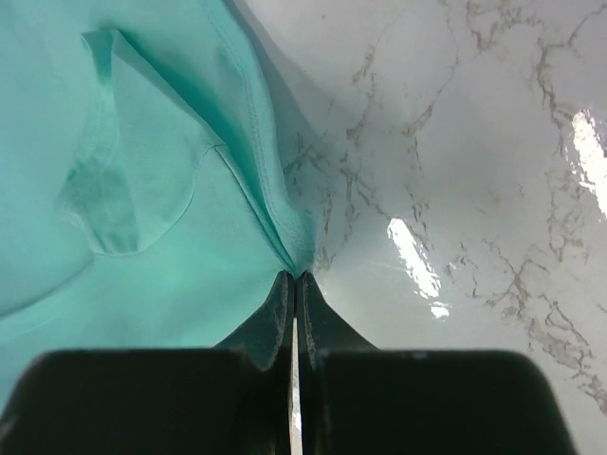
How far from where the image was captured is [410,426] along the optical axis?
30mm

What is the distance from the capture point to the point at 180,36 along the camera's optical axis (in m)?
0.194

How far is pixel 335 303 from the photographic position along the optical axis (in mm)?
213

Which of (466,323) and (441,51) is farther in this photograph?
(466,323)

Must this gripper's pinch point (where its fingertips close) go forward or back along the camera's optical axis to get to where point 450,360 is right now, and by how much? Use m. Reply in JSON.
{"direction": "back", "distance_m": 0.116}

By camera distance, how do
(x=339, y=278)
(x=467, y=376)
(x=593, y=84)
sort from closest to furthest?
(x=467, y=376) < (x=593, y=84) < (x=339, y=278)

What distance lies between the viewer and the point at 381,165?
0.171m

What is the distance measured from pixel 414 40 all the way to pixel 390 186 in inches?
2.41

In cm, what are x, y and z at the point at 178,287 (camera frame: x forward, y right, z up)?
(22.3, -7.4, -3.6)

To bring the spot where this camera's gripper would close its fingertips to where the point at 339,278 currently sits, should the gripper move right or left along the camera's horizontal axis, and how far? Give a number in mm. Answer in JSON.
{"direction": "right", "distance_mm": 23}

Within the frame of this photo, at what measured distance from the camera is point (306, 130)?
184 millimetres

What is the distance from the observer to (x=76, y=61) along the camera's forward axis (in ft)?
0.770

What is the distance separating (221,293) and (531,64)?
0.577 ft

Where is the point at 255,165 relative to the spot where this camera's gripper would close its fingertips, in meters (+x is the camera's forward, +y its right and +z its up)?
(0.030, -0.020, 0.051)

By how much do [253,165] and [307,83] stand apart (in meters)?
0.046

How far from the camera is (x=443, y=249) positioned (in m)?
0.170

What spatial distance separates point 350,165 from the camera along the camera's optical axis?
0.586 ft

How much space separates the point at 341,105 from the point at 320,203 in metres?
0.050

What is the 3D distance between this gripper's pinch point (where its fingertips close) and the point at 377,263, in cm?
5.8

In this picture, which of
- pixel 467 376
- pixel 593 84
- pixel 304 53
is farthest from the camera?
pixel 304 53

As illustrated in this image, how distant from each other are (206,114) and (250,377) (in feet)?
0.579

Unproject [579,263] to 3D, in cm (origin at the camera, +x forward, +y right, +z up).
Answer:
(14.5, 11.0, -1.4)

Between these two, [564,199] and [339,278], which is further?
[339,278]

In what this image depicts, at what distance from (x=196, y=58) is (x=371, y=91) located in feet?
0.314

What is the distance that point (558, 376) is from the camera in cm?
16.4

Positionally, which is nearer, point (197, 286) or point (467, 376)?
point (467, 376)

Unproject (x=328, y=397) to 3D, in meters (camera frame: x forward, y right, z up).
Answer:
(0.032, 0.002, -0.015)
